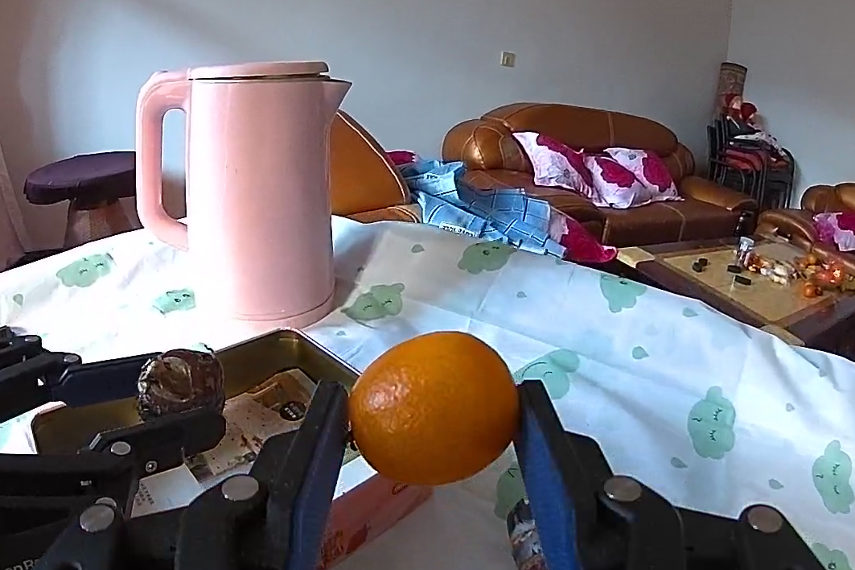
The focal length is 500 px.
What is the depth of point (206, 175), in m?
0.373
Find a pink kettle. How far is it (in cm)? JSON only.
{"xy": [257, 229], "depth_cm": 38.5}
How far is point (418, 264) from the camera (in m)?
0.482
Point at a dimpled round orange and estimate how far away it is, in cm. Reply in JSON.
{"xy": [436, 406], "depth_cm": 10.1}
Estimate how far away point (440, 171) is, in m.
1.498
